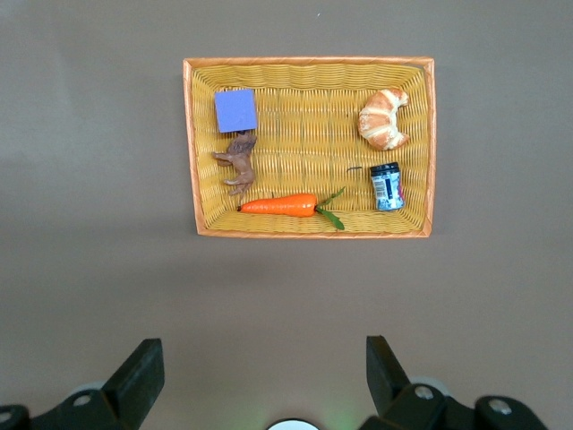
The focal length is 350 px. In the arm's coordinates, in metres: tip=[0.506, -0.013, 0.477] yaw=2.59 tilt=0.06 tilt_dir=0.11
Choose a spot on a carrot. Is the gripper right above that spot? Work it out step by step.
Carrot: pixel (301, 205)
Spot straight below the gripper: (291, 211)
Error right in the picture ≈ 0.017 m
Error up in the picture ≈ 0.011 m
Picture right, in the arm's axes = (cos(yaw), sin(yaw)) = (cos(2.59), sin(2.59)) = (-0.852, 0.524)
Picture up, in the arm's axes = (-sin(yaw), cos(yaw)) = (-0.524, -0.852)
Move = error right × picture right + error up × picture up = 0.017 × (-0.852, 0.524) + 0.011 × (-0.524, -0.852) = (-0.020, 0.000) m
New position = tip + move = (0.506, -0.013) + (-0.020, 0.000) = (0.486, -0.013) m
Length of the move = √((-0.020)² + 0.000²) = 0.02000 m
Lined up (within 0.02 m)? 0.02000 ≥ 0.02, so no
